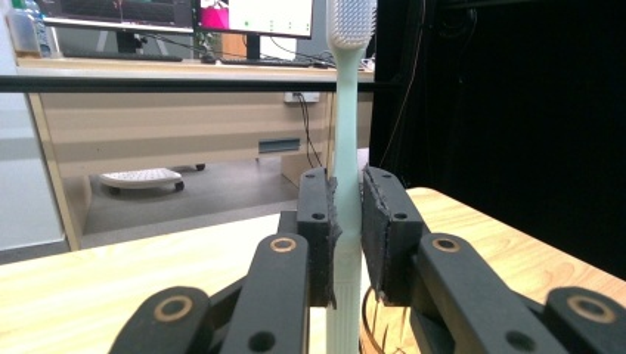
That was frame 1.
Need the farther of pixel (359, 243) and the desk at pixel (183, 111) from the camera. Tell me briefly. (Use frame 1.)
The desk at pixel (183, 111) is the more distant one.
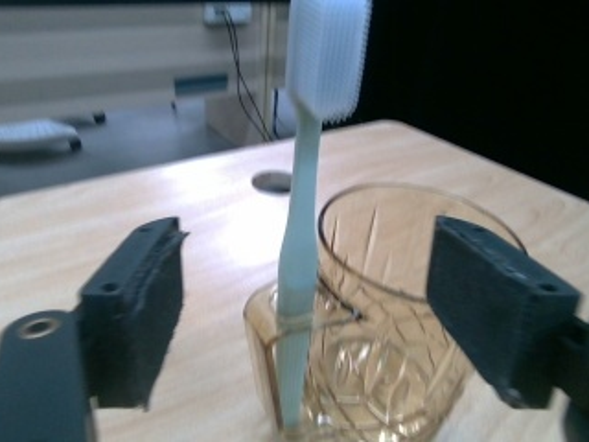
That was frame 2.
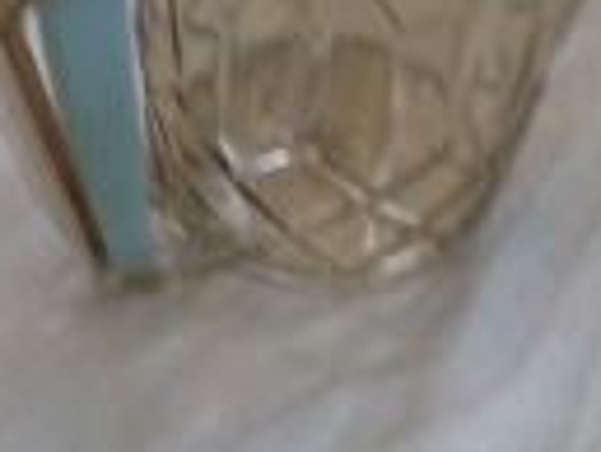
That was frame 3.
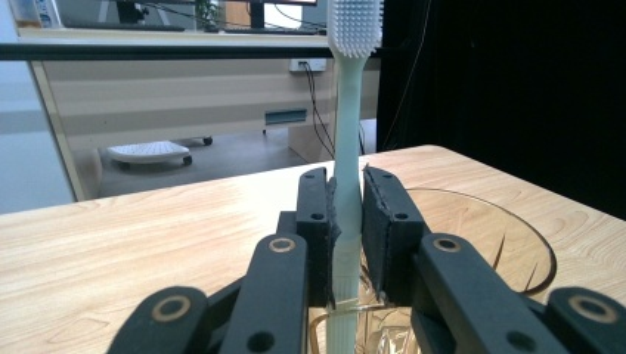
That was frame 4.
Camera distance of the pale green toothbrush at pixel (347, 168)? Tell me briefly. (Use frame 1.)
10.6 centimeters, roughly.
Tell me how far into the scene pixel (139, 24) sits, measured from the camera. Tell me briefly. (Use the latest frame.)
147.1 centimeters.
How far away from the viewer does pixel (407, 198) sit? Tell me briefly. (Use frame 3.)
It's 17.6 centimeters away.
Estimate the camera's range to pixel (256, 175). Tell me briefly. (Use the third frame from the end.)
Pixel (256, 175) sits about 40.6 centimeters away.
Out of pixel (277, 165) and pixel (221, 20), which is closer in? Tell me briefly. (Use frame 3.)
Pixel (221, 20) is in front.
